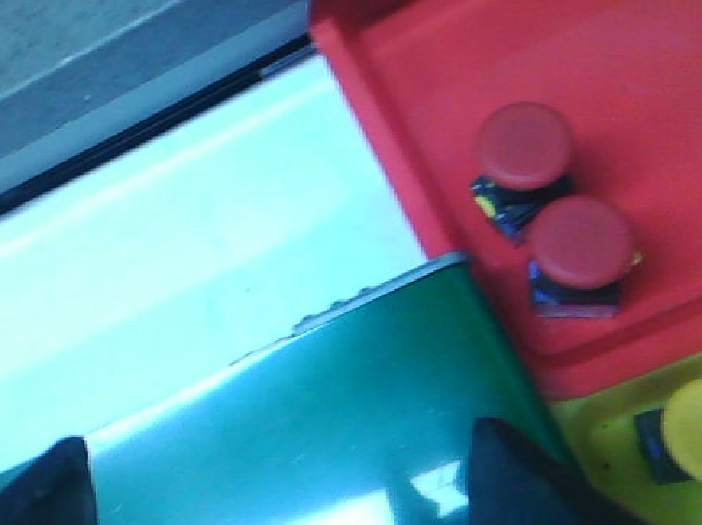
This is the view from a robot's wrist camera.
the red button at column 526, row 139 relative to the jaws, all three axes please 3.9 inches to the right, 1.1 inches up and 7.3 inches forward.
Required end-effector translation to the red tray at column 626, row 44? Shift 6.9 inches to the right, 2.4 inches up and 11.0 inches forward.
